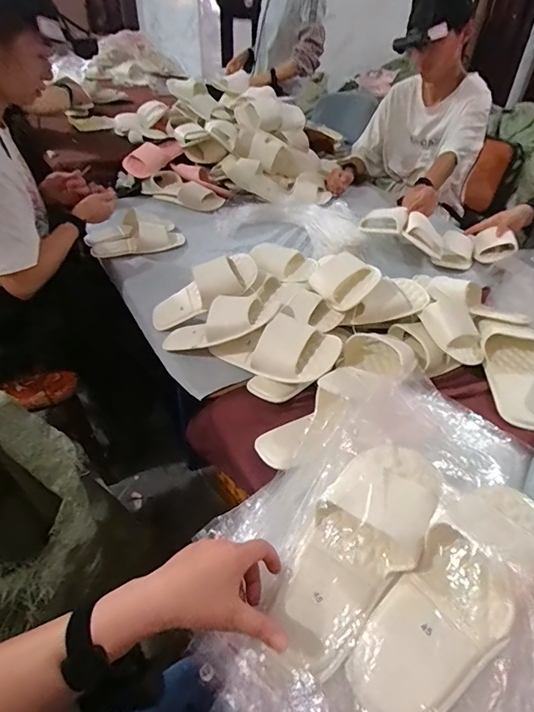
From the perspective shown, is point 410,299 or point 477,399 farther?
point 410,299

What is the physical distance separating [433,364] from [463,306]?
0.150 meters

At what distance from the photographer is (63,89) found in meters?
1.399

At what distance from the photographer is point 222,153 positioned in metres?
1.483

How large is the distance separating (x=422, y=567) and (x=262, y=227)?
1068 millimetres

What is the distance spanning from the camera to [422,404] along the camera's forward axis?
63.9 cm

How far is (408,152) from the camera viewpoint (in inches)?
67.45

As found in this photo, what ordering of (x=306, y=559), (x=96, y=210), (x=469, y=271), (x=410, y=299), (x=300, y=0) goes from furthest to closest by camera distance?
(x=300, y=0)
(x=469, y=271)
(x=96, y=210)
(x=410, y=299)
(x=306, y=559)

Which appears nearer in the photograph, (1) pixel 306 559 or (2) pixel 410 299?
(1) pixel 306 559

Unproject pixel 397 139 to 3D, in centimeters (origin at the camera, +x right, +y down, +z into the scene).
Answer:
(52.6, -86.9, 169.8)

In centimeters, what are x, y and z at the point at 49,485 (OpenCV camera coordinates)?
(-42.1, 25.1, 83.1)

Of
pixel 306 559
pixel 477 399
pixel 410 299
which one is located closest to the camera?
pixel 306 559

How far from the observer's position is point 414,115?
5.303 feet

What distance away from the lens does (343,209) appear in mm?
1313

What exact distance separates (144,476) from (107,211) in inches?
33.37

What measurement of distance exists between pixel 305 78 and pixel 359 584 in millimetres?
2163

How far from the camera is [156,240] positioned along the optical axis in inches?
45.14

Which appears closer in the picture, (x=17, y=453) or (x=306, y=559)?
(x=306, y=559)

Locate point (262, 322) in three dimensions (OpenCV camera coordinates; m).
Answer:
(-0.007, -0.060, 0.755)

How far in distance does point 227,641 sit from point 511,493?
36.7cm

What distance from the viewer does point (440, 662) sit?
39.3 cm

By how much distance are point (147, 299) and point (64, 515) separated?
0.515 m

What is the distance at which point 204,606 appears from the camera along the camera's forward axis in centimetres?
37.8
